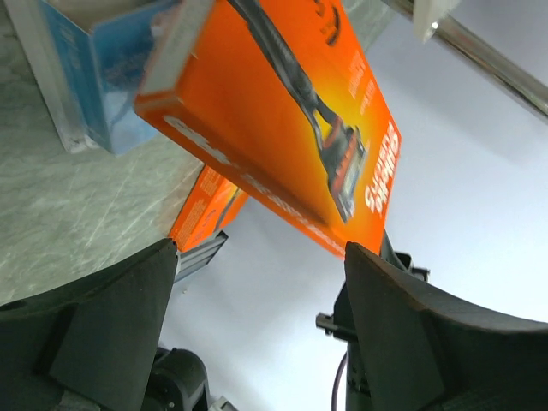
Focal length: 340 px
(1) Which side of the image would the orange pack at pixel (261, 86) move toward on its way to the blue pack at pixel (104, 57), the left or the right?
Solution: Left.
(2) Picture the gripper moving 0.012m forward the way it points: would its fingertips end up short of the orange pack at pixel (261, 86)? Reply YES or NO.
Solution: YES.
